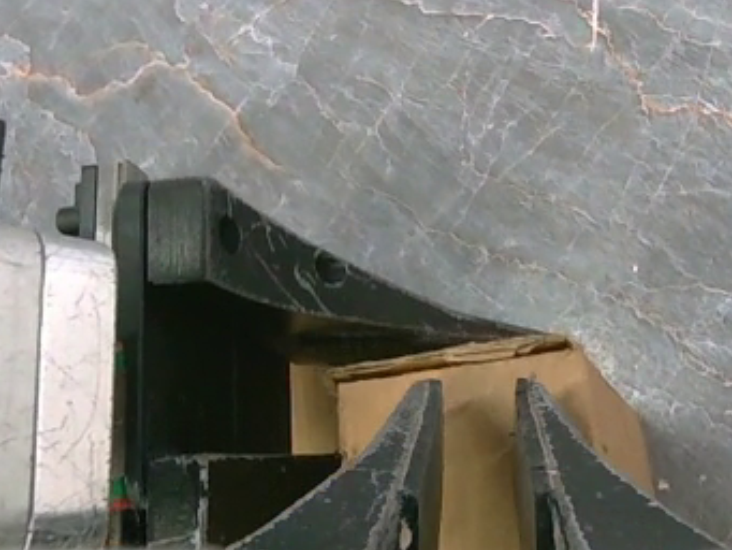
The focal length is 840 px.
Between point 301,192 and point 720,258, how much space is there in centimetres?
14.1

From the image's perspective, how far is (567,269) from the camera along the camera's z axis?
0.812 feet

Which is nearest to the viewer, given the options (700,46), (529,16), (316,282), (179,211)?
(179,211)

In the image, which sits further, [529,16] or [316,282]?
[529,16]

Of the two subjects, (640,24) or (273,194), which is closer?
(640,24)

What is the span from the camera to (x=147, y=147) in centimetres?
33.2

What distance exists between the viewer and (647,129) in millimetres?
249

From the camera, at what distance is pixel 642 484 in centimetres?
20.6

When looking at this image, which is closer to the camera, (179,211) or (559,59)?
(179,211)

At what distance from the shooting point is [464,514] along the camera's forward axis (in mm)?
150

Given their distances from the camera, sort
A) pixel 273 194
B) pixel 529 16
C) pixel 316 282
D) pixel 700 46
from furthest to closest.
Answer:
pixel 273 194 > pixel 529 16 > pixel 700 46 > pixel 316 282

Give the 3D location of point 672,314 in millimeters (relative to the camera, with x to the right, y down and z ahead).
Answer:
(88, 11, 230)

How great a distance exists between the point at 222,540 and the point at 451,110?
174 millimetres

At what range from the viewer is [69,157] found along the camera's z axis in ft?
1.138

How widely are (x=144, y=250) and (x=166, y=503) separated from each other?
4.6 centimetres

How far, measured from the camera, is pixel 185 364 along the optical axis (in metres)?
0.168

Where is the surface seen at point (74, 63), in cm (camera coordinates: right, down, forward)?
(-11.6, -8.5, 36.2)

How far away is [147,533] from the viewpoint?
148mm

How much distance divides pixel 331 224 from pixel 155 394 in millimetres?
137

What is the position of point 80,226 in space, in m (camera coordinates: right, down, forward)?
(-0.056, -0.009, 0.177)

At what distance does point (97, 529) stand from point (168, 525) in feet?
0.046

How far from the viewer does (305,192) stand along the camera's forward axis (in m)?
0.295

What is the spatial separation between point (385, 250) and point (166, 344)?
0.403ft
